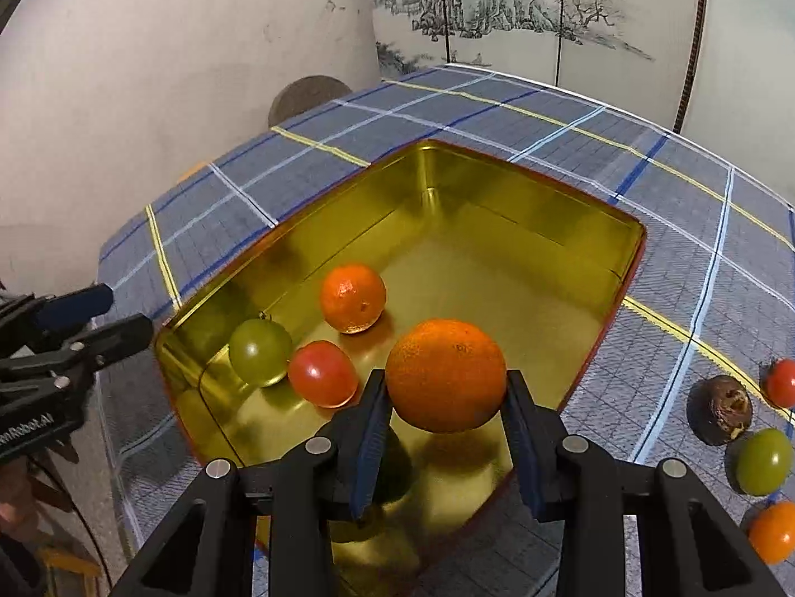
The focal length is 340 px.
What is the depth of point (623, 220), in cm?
17.9
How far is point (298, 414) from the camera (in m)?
0.162
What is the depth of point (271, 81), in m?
1.206
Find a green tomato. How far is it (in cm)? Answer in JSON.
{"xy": [259, 344], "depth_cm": 15.4}
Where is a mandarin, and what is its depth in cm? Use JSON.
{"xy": [445, 371], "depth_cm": 9.9}
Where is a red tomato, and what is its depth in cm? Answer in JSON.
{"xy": [321, 371], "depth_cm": 14.9}
